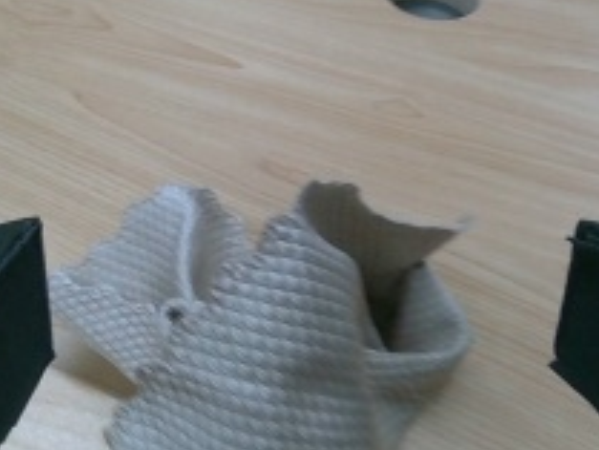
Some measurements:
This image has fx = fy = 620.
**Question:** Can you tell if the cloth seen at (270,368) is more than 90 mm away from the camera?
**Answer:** Yes

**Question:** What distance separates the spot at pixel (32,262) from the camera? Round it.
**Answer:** 9 cm

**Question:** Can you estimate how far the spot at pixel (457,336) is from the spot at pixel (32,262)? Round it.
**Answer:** 14 cm

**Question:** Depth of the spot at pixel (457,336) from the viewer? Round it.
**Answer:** 19 cm

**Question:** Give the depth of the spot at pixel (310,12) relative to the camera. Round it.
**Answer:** 31 cm

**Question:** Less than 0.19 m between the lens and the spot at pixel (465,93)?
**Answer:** No

